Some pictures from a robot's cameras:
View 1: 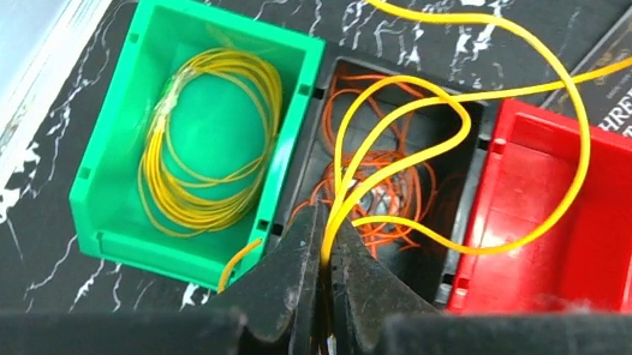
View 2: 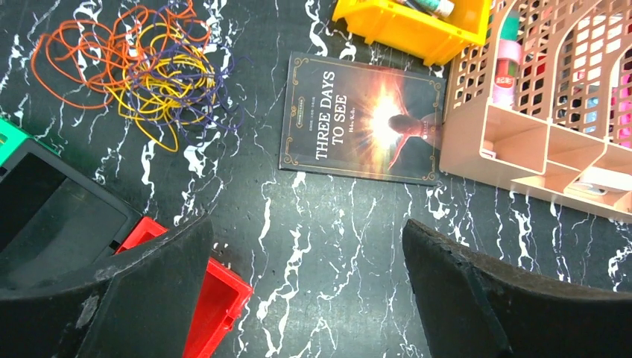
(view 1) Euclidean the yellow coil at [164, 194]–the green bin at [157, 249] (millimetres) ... 48
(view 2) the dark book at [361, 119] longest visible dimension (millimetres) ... 210
